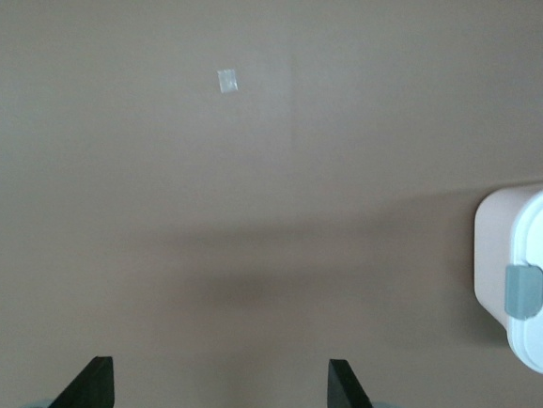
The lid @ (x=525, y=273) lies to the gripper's right.
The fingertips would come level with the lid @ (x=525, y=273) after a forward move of 247 mm.
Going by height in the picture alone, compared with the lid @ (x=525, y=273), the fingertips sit lower.
